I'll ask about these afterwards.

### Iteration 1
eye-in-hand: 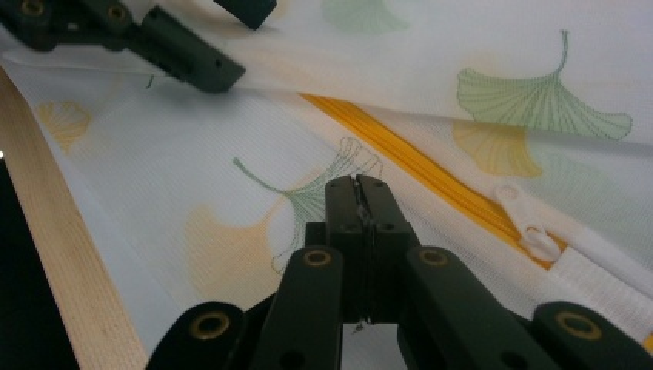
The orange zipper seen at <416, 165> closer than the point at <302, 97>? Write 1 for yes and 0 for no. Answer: 1
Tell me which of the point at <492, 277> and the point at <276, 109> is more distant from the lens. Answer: point at <276, 109>
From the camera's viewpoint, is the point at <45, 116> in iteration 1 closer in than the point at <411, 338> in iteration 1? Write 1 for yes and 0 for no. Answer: 0
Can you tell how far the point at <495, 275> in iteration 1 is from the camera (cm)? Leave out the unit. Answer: 10.4

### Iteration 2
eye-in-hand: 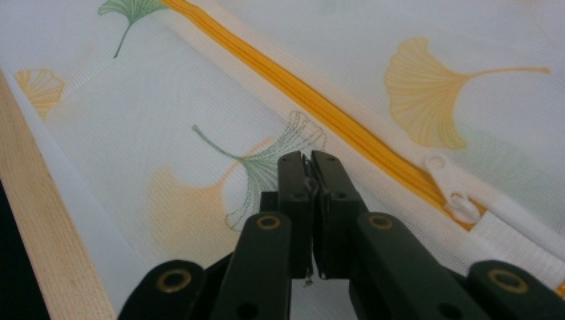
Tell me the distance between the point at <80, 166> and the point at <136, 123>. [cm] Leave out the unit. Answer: 3.2
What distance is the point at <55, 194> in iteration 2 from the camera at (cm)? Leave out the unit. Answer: 14.0
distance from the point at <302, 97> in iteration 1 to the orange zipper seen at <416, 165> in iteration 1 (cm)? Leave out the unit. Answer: 5.8
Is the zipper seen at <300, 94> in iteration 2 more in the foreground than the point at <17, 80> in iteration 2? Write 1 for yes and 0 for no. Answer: 1
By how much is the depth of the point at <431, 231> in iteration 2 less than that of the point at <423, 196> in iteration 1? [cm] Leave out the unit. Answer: 2.7
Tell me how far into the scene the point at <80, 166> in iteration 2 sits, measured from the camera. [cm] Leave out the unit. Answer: 13.5
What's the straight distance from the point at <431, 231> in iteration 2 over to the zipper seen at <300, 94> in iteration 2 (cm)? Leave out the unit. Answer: 7.8
